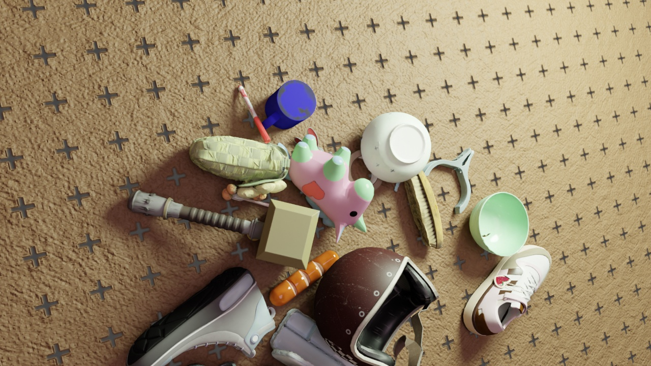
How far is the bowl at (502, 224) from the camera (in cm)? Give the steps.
Edges: (500, 191), (500, 256)
Actual span across the line of sight ≈ 15.3 cm
Span in the image = 256 - 191 = 65 px
Focal length ≈ 470 px
Depth = focal length · actual span / span in the image = 470 · 15.3 / 65 = 110.6 cm
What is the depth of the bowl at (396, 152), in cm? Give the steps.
Edges: (360, 148), (431, 149)
Actual span across the line of sight ≈ 14.9 cm
Span in the image = √((431 - 360)² + (149 - 148)²) = 71 px
Depth = focal length · actual span / span in the image = 470 · 14.9 / 71 = 98.6 cm
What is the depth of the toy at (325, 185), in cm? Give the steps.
Edges: (299, 140), (366, 231)
Actual span across the line of sight ≈ 22.4 cm
Span in the image = √((366 - 299)² + (231 - 140)²) = 113 px
Depth = focal length · actual span / span in the image = 470 · 22.4 / 113 = 93.2 cm
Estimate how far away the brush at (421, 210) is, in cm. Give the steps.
Edges: (415, 176), (436, 248)
Actual span across the line of sight ≈ 16.9 cm
Span in the image = √((436 - 415)² + (248 - 176)²) = 75 px
Depth = focal length · actual span / span in the image = 470 · 16.9 / 75 = 105.9 cm
